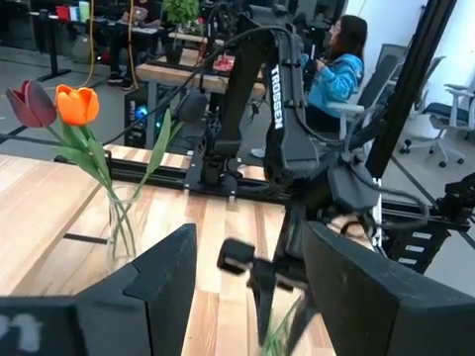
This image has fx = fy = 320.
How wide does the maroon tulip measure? A gripper closing on the maroon tulip needs an opening of about 3.6 centimetres.
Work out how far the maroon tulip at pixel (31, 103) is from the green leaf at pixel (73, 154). The segment joining the maroon tulip at pixel (31, 103) and the green leaf at pixel (73, 154) has a length of 7.7 centimetres.
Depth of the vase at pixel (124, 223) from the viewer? The vase at pixel (124, 223) sits 50.7 centimetres from the camera.
